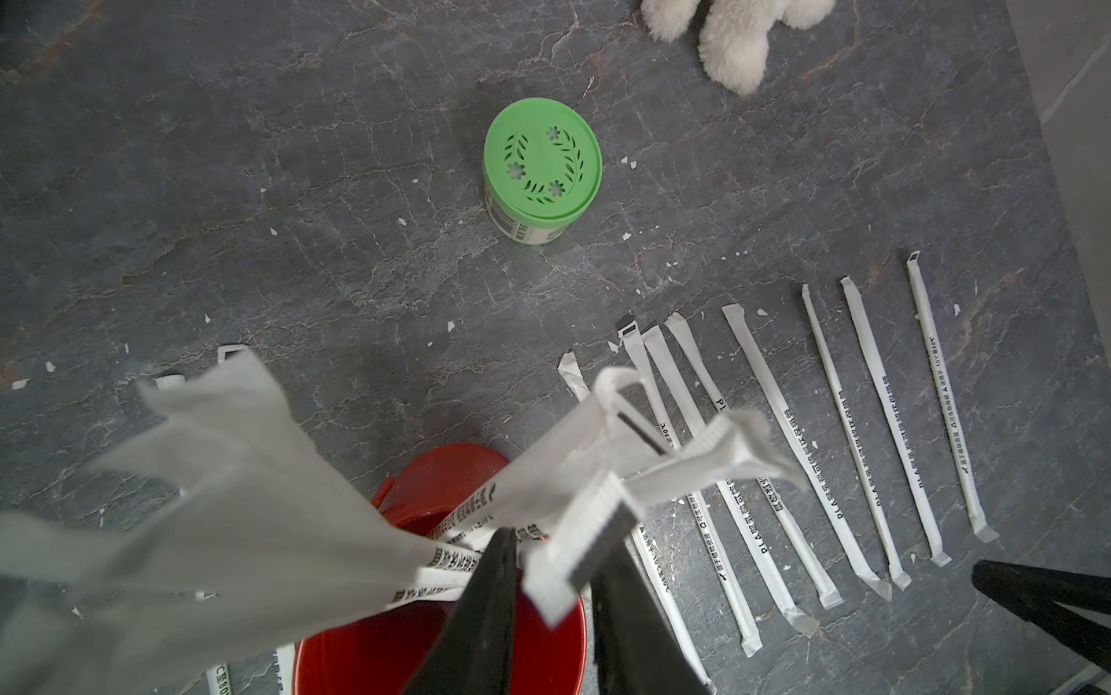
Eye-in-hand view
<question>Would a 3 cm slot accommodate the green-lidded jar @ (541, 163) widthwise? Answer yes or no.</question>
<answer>no</answer>
